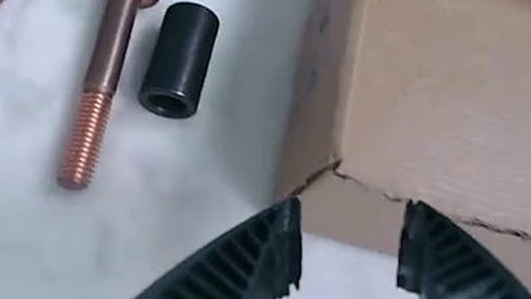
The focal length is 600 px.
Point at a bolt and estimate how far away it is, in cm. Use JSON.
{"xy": [97, 73], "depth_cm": 16.9}
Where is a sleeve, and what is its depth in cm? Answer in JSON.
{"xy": [179, 60], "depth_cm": 17.5}
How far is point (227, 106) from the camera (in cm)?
18.8
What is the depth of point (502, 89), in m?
0.230
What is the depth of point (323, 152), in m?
0.149
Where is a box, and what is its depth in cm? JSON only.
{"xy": [337, 68], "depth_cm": 16.1}
